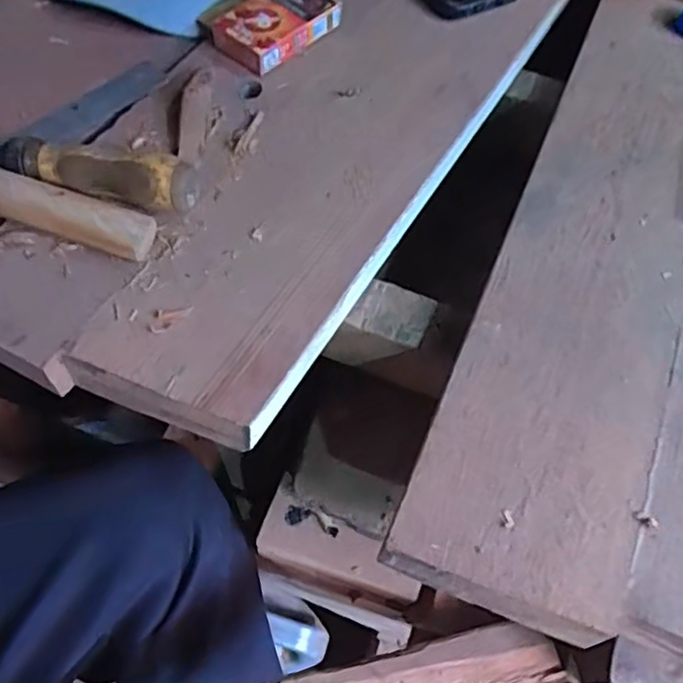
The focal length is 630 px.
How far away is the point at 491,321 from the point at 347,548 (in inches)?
7.61

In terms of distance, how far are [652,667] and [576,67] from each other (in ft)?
1.37

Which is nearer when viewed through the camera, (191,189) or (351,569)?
(191,189)

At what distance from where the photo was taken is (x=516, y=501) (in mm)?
322

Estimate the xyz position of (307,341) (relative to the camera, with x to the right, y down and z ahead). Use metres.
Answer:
(-0.020, 0.001, 0.361)

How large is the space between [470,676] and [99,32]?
52.9 cm

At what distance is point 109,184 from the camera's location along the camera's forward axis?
392 mm

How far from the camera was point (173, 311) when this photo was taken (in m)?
0.37

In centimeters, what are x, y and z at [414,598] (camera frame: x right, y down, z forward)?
(5.2, 18.4, 43.7)

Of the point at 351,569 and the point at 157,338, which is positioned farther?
the point at 351,569

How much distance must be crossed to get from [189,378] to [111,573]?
0.479 ft

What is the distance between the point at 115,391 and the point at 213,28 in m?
0.29

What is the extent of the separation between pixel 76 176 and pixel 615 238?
0.34m

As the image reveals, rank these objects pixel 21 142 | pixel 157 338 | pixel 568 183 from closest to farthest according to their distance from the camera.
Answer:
1. pixel 157 338
2. pixel 21 142
3. pixel 568 183

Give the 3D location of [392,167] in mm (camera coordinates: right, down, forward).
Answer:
(33, -114, 432)

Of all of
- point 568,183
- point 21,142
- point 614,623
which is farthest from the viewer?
point 568,183

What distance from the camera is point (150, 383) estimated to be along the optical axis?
13.46 inches

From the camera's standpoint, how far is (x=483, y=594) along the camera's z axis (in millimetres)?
306

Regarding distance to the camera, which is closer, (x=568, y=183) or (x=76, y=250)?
(x=76, y=250)

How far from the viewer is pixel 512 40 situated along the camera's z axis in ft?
1.67

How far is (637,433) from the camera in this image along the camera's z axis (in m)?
0.35

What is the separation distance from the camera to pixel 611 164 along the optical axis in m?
0.45

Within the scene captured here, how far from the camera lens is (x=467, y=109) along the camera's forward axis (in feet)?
1.52
